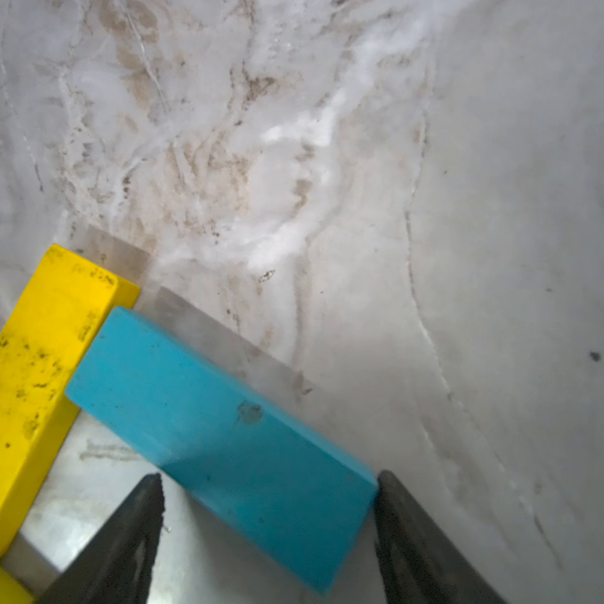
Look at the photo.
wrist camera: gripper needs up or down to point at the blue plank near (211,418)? up
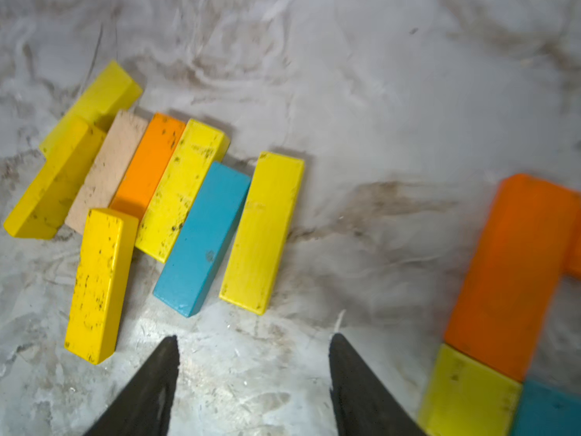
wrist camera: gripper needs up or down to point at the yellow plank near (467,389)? down
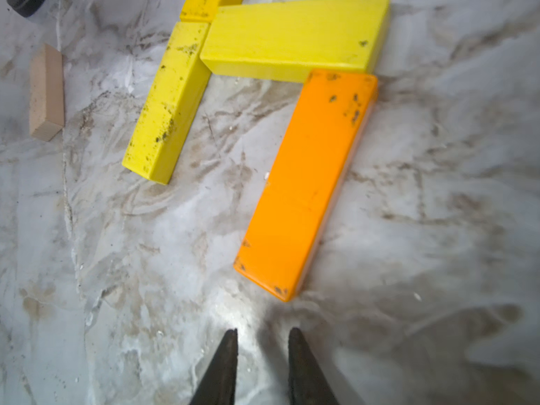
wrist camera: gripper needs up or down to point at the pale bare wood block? up
